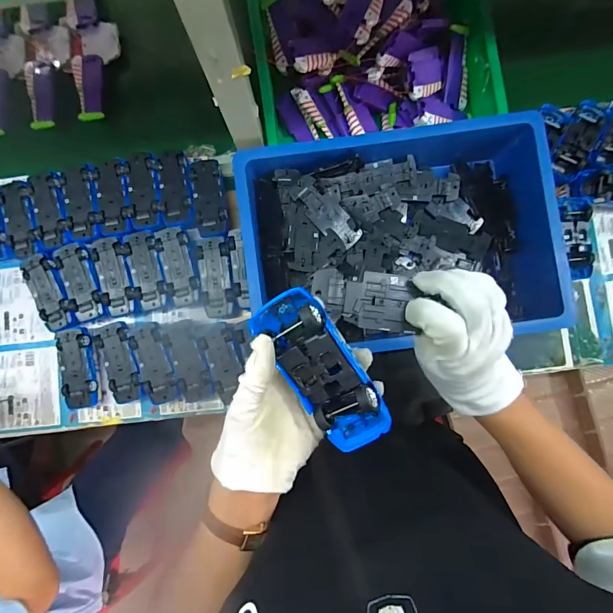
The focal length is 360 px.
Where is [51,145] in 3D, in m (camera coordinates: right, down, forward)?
(-0.462, -0.292, 0.659)

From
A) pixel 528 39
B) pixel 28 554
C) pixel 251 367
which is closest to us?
pixel 251 367

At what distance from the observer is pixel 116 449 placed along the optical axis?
848 mm

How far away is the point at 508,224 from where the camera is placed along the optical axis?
1.957 feet

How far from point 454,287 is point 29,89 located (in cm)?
80.0

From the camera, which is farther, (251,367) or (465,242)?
(465,242)

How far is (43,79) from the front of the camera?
647mm

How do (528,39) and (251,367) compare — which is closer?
(251,367)

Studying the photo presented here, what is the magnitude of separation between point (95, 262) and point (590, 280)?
2.699ft

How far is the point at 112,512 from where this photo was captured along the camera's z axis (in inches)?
32.12

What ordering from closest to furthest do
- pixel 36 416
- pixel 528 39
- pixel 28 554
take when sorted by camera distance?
1. pixel 28 554
2. pixel 36 416
3. pixel 528 39

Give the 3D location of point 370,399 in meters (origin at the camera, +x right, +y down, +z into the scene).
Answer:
(0.047, 0.068, 0.266)

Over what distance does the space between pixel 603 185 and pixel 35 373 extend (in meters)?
1.012

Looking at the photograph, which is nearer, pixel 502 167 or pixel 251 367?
pixel 251 367

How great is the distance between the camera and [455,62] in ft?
1.951

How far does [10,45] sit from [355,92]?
2.062ft

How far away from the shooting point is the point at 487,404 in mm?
324

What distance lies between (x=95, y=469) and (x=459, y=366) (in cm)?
87.2

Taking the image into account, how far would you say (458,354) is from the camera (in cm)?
27.7

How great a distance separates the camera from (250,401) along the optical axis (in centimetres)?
25.5

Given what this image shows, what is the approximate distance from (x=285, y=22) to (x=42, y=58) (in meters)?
0.442

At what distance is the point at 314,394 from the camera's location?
0.925 feet

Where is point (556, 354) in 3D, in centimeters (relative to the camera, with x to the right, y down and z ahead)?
(41.9, 8.0, 61.0)
